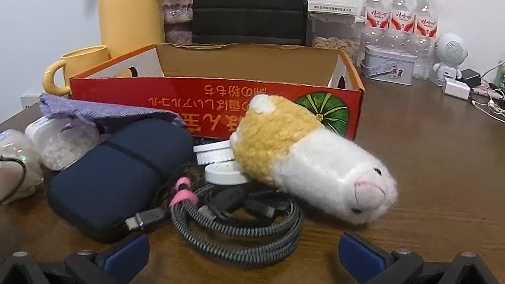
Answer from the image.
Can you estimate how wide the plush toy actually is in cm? 4.9 centimeters
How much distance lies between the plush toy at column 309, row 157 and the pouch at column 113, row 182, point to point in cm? 13.7 centimeters
